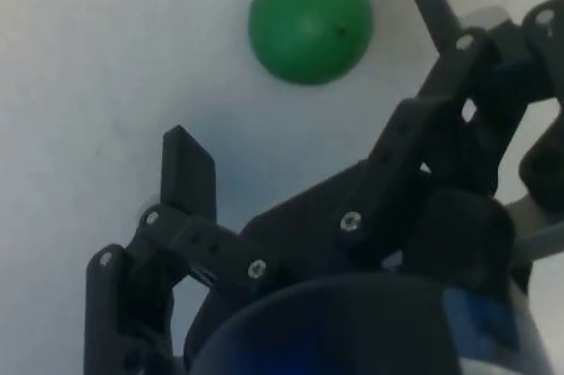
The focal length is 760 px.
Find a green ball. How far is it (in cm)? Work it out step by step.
Pixel: (310, 21)
Endpoints: (248, 22), (372, 22)
Span in the image = 372 − 248 = 124 px
Physical span ≈ 4.3 cm
Distance = focal length × physical span / span in the image = 760 × 4.3 / 124 = 26.4 cm
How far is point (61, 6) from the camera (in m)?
0.292
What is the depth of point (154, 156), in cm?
33.7
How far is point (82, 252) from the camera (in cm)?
37.6
